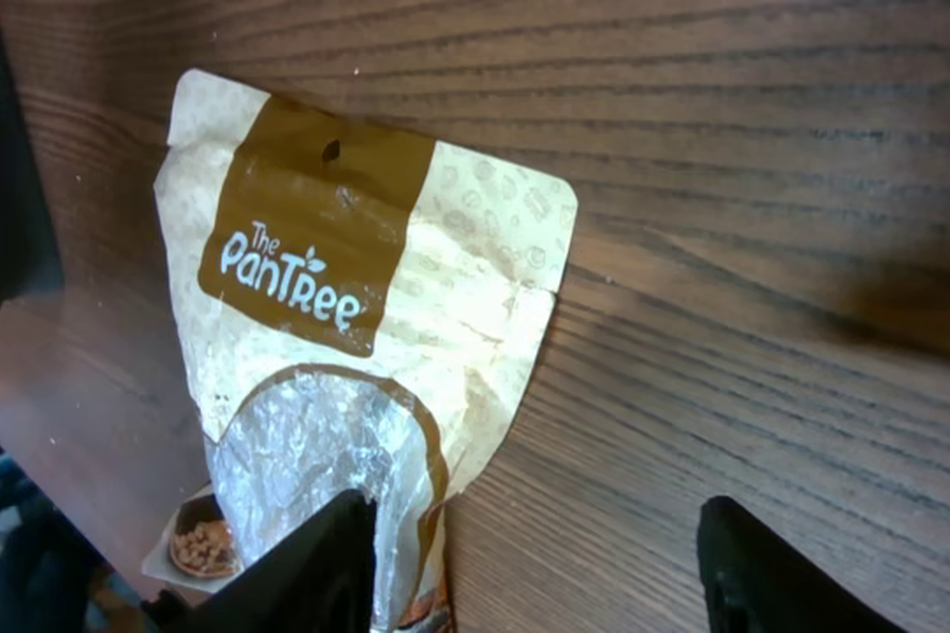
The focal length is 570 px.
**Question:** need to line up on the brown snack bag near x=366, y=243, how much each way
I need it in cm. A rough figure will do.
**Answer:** left 5 centimetres, up 2 centimetres

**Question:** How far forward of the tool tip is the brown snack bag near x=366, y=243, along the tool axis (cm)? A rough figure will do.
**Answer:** 8 centimetres

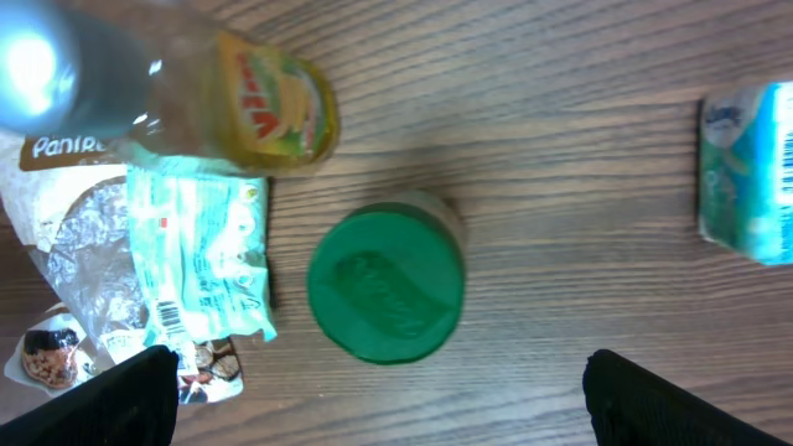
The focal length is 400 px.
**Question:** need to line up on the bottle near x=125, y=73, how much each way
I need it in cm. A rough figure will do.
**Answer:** left 7 centimetres, up 6 centimetres

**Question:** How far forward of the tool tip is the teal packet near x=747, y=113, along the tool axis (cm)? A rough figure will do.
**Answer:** 10 centimetres

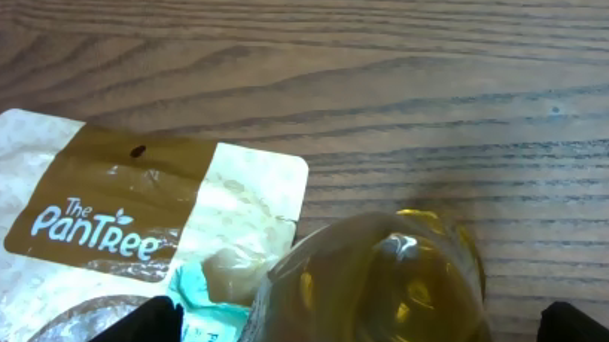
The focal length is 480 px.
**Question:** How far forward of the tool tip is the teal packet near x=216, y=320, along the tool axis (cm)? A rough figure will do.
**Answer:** 5 centimetres

